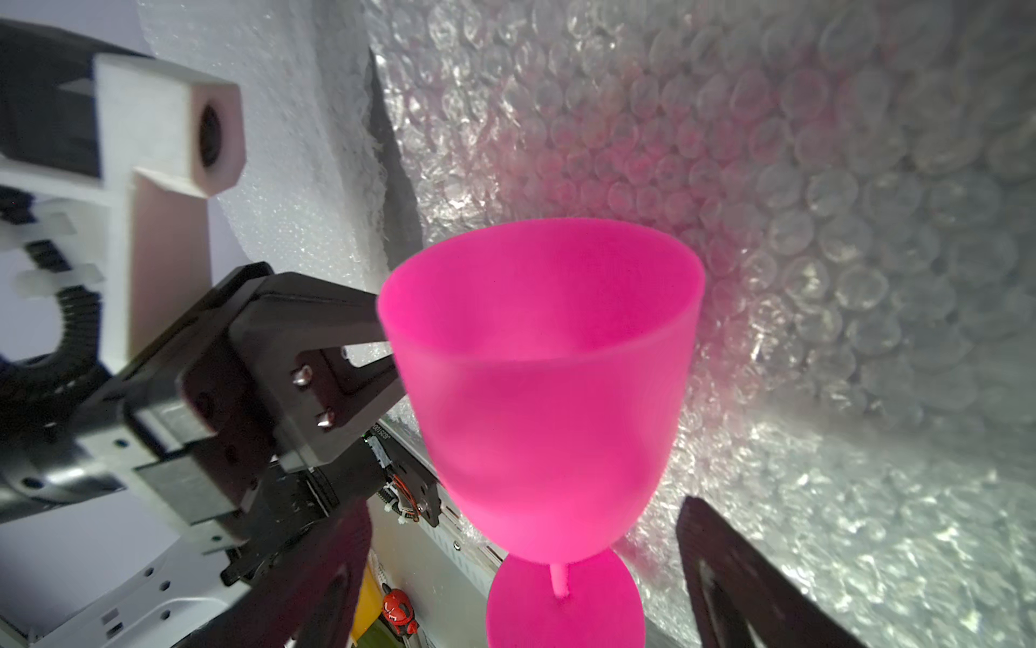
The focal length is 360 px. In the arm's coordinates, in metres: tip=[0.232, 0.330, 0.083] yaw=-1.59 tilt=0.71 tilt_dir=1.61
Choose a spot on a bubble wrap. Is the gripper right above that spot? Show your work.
Bubble wrap: at (818, 136)
Going straight down, the gripper lands at: (523, 522)
Error right in the image ≈ 0.029 m
Error up in the image ≈ 0.085 m
Image right, in the arm's axes = (cos(yaw), sin(yaw)) = (cos(-1.59), sin(-1.59)) = (-0.019, -1.000)
Image up, in the arm's axes = (-sin(yaw), cos(yaw)) = (1.000, -0.019)
Move = error right · image right + error up · image up = 0.029 · (-0.019, -1.000) + 0.085 · (1.000, -0.019) = (0.084, -0.031) m
Goal = tip + move = (0.232, 0.330) + (0.084, -0.031) = (0.316, 0.299) m
Length of the move = √(0.084² + (-0.031)²) = 0.090 m
Lined up (within 0.02 m)? 0.090 ≥ 0.02, so no
